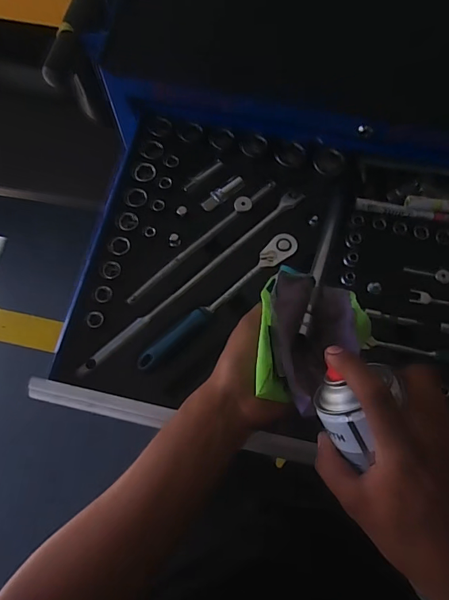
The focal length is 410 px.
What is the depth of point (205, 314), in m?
0.473
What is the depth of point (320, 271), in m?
0.432
